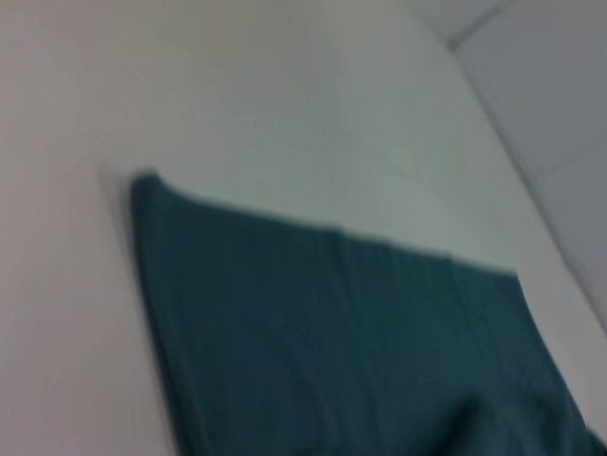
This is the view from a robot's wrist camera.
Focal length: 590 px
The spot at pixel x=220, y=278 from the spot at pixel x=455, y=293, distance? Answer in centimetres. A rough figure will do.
31
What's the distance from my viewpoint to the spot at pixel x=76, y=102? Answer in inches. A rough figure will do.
13
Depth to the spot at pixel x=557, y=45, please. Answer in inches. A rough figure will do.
46
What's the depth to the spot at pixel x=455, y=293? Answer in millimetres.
574
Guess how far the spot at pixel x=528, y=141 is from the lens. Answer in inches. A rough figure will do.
45
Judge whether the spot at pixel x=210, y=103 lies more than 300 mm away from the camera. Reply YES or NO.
YES
